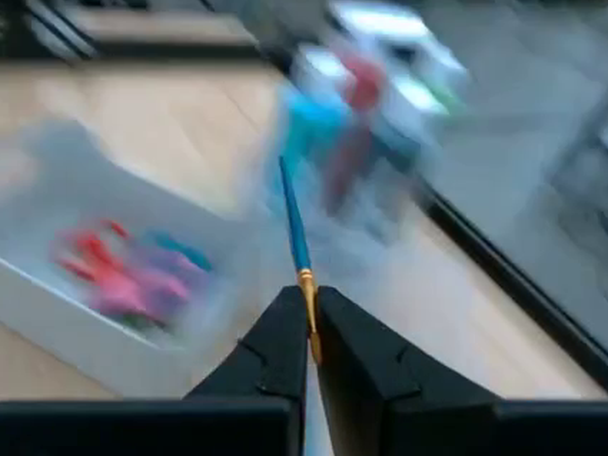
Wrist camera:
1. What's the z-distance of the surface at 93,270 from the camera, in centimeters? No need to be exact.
33 cm
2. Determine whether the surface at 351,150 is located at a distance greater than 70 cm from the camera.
No
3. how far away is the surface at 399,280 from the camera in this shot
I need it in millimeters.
422 mm
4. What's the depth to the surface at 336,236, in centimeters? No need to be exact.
33 cm
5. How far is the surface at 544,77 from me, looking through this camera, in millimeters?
3755 mm
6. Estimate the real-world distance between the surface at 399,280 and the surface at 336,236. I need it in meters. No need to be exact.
0.12 m
